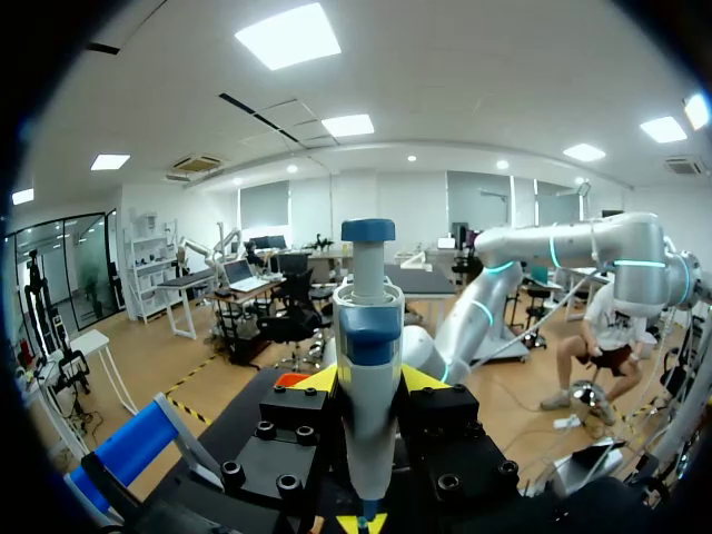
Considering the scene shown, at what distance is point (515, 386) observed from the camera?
1.544 m

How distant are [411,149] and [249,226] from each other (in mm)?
4444

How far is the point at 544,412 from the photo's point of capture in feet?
3.842

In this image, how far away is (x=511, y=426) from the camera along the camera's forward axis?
1151 millimetres

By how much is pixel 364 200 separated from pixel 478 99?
3494 millimetres

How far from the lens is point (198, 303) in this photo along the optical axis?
387.0 centimetres

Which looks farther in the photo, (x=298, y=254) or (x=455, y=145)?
(x=298, y=254)

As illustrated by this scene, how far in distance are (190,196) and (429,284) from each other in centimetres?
535.2

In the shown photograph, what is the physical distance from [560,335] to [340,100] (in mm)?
3772

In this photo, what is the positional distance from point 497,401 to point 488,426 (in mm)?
299

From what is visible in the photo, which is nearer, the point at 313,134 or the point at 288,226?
the point at 313,134

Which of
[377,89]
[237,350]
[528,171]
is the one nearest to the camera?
[377,89]

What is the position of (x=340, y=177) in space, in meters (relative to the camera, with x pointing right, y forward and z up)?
(-0.586, 4.937, 2.251)

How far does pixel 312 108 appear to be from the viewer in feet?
6.792

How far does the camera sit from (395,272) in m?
2.479

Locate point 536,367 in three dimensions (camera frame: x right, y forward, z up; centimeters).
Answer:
(162.5, 172.0, -86.0)

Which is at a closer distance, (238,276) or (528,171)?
(238,276)

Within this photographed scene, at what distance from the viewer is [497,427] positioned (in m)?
1.175

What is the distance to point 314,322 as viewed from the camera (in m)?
1.936

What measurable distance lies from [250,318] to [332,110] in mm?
2584

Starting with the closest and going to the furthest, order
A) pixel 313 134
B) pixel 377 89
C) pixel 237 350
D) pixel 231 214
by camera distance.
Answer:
pixel 377 89 < pixel 237 350 < pixel 313 134 < pixel 231 214

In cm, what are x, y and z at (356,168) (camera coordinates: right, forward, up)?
(-23.1, 474.7, 237.7)

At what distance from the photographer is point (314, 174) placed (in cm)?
490.2
